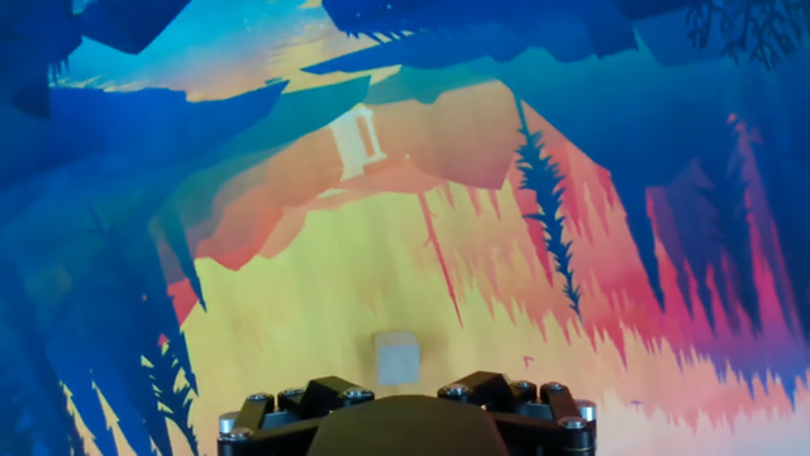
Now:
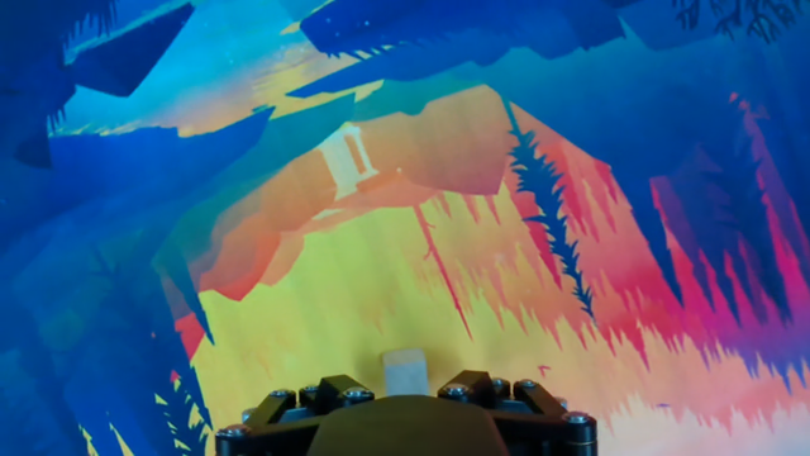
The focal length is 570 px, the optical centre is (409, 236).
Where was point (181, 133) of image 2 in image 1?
[190, 98]
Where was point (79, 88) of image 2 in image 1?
[85, 39]
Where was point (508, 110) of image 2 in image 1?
[519, 109]
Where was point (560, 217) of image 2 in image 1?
[557, 217]
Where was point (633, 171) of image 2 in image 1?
[631, 179]
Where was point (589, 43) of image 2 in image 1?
[603, 51]
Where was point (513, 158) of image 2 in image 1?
[519, 156]
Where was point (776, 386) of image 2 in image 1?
[741, 392]
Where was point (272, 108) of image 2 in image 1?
[286, 82]
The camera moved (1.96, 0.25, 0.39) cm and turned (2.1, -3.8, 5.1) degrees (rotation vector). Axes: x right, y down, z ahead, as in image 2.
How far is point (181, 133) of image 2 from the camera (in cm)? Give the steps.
In image 1: (190, 98)
Lens distortion: small
Corrected for the turn = (190, 98) rotated by (-2.1, 3.8, -5.1) degrees = (224, 141)
Shift in x = 224 - 181 = 43 px
Pixels from centre = 224 - 409 = -185 px
Depth = (focal length * move right - pixels from centre * move ahead) / shift = (570 * 1.96 - (-185) * 0.39) / 43 = (1117.2 - (-72.15)) / 43 = 1189.35 / 43 = 27.7 cm
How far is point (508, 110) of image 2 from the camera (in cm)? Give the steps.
In image 1: (519, 109)
Lens distortion: small
Corrected for the turn = (519, 109) rotated by (-2.1, 3.8, -5.1) degrees = (547, 118)
Shift in x = 547 - 508 = 39 px
Pixels from centre = 547 - 409 = 138 px
Depth = (focal length * move right - pixels from centre * move ahead) / shift = (570 * 1.96 - 138 * 0.39) / 39 = (1117.2 - 53.82) / 39 = 1063.38 / 39 = 27.3 cm
